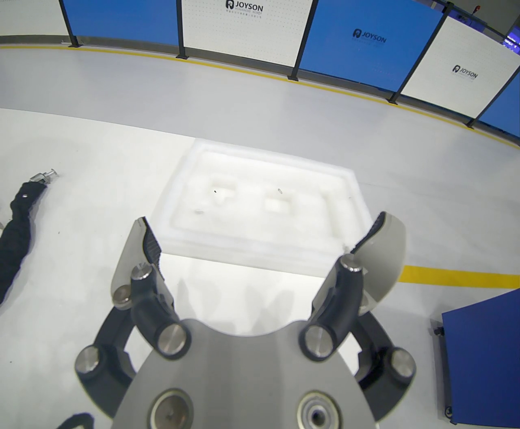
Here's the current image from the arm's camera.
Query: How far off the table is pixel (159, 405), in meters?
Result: 0.187 m
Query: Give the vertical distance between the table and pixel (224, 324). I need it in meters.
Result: 0.000 m
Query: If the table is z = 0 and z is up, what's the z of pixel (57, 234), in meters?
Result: 0.000 m
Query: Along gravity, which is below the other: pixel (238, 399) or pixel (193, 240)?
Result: Pixel (193, 240)
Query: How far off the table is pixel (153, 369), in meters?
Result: 0.183 m
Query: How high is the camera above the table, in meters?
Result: 0.254 m
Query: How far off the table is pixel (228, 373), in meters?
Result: 0.187 m
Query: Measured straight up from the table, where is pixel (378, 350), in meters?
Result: 0.174 m
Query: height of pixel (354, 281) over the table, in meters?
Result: 0.185 m
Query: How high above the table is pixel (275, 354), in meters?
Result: 0.187 m
